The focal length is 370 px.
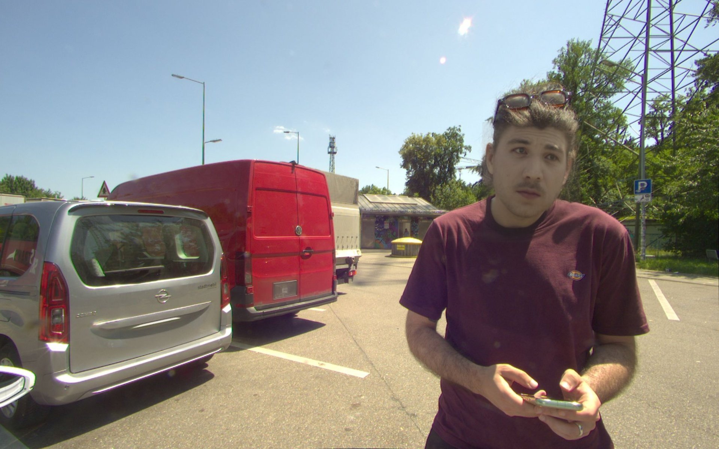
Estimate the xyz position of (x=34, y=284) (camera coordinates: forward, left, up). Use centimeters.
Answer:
(267, 236, -37)

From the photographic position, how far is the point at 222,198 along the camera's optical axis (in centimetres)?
523

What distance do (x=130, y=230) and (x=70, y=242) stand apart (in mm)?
456

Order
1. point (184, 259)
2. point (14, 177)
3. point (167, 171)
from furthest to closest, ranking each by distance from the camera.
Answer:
point (14, 177) → point (167, 171) → point (184, 259)

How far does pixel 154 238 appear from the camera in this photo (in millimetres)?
3330

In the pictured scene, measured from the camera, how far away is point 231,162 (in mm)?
5231

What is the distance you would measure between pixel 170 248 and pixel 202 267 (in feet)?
2.61

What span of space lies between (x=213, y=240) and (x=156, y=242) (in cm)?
62

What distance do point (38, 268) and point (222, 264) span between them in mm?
1554

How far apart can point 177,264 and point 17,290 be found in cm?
113

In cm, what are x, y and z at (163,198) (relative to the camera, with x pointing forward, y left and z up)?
(621, 331, 54)

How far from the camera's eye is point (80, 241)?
113 inches

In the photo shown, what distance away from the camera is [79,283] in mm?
2795

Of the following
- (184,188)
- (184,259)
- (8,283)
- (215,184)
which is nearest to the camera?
(8,283)

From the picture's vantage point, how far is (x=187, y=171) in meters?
5.86

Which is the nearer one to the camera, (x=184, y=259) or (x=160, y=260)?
(x=160, y=260)

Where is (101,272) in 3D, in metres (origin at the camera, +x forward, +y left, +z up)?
(3.06, 2.15, -0.33)

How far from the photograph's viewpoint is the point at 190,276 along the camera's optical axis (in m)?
3.55

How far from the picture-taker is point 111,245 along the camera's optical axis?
3.30 m

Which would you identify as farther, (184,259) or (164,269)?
(184,259)

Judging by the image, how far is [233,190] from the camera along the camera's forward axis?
508 cm

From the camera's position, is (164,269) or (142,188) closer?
(164,269)

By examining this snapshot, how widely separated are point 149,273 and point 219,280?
0.80 meters
